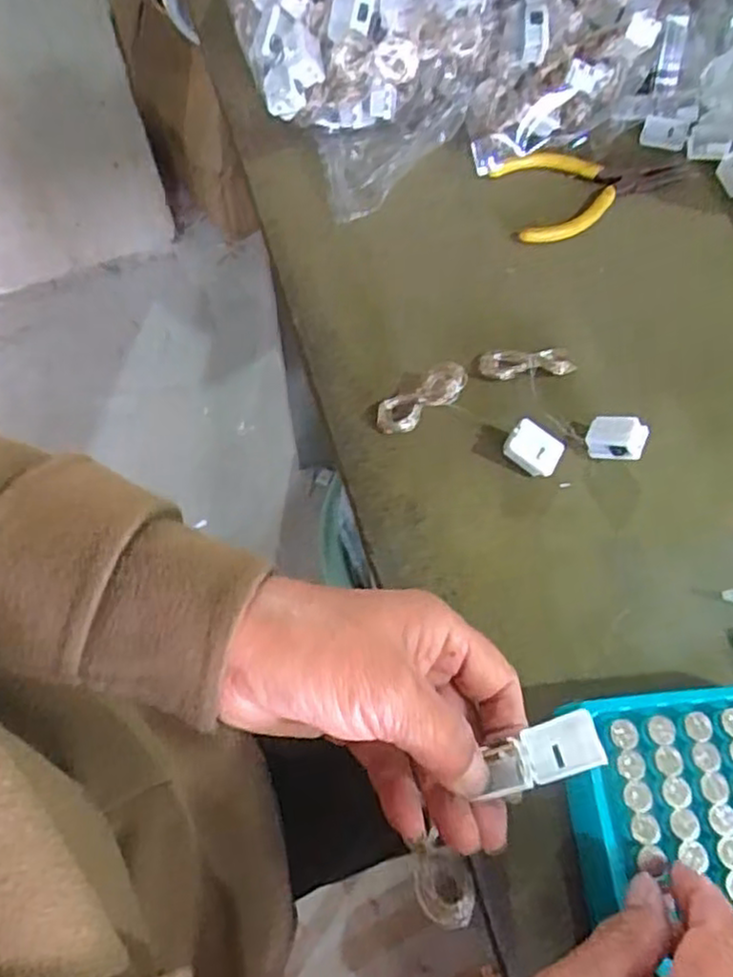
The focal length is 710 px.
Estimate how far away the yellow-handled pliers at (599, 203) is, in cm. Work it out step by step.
Edges: (487, 176), (687, 166)
Real span across the view ≈ 12.2 cm
Span in pixels = sqrt((687 - 487)^2 + (176 - 166)^2) = 200 px
Distance = focal length * real span / span in pixels = 710 * 12.2 / 200 = 43.3 cm
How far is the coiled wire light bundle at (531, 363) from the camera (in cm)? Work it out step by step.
Edges: (475, 367), (573, 363)
Real span across the view ≈ 5.3 cm
Span in pixels = sqrt((573 - 475)^2 + (367 - 363)^2) = 98 px
Distance = focal length * real span / span in pixels = 710 * 5.3 / 98 = 38.4 cm
